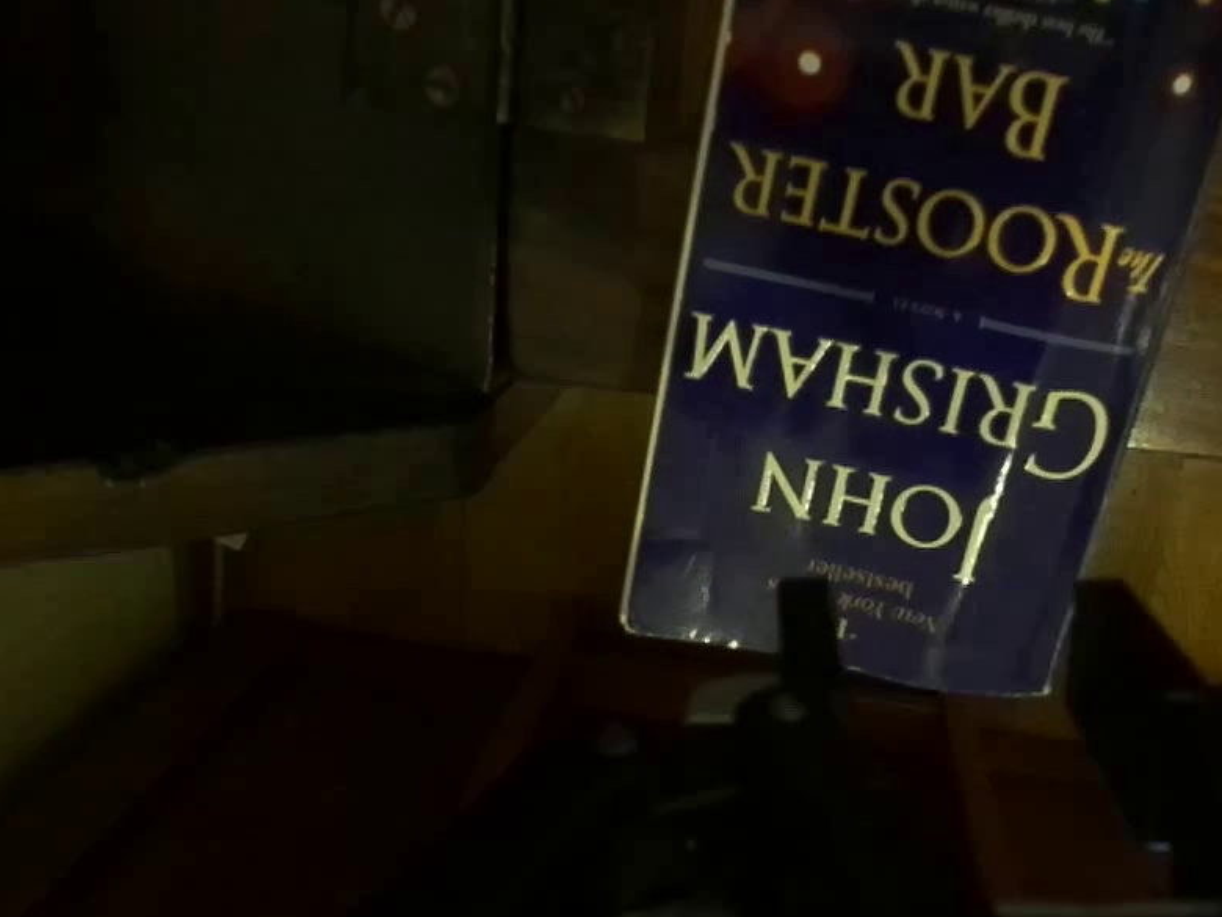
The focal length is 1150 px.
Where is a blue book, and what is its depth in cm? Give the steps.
Position in the image: (931, 315)
Edge pixels: (685, 237), (1162, 324)
Size in the image = √((1162 − 685)² + (324 − 237)²) = 485 px
True size ≈ 10.3 cm
Depth = focal length × true size / size in the image = 1150 × 10.3 / 485 = 24.4 cm
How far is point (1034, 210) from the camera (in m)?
0.235
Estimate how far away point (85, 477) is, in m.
0.209
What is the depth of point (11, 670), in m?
0.890
